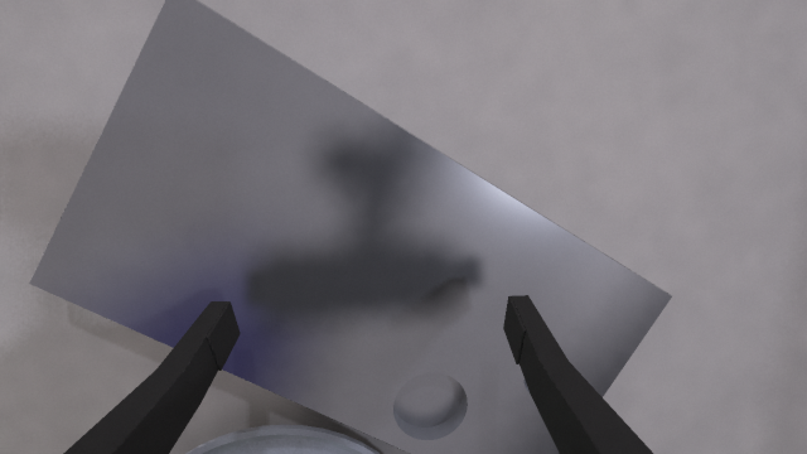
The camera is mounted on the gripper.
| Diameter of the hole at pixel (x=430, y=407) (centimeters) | 3.1 cm |
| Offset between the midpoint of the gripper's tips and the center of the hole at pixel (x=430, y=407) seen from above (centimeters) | 5.4 cm |
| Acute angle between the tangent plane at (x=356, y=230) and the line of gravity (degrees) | 90° |
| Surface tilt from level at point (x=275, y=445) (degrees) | 1° |
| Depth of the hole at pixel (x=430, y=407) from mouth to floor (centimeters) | 0.8 cm |
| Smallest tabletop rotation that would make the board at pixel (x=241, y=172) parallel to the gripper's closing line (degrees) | 32° |
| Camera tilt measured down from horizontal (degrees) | 79° |
